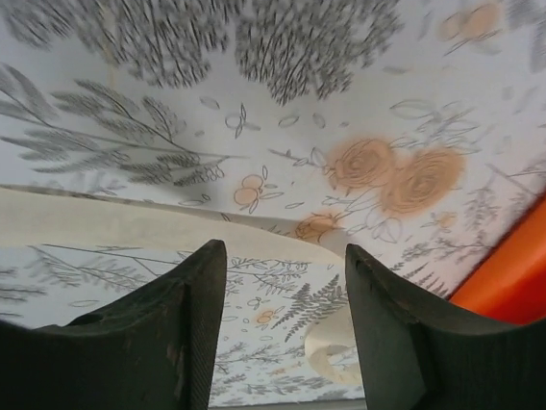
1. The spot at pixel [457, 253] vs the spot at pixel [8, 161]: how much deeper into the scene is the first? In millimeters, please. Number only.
132
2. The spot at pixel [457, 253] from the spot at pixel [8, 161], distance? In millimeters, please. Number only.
250
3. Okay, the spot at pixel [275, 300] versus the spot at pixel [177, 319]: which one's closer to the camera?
spot at pixel [177, 319]
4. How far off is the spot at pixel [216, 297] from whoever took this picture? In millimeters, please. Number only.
134
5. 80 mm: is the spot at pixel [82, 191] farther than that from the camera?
Yes
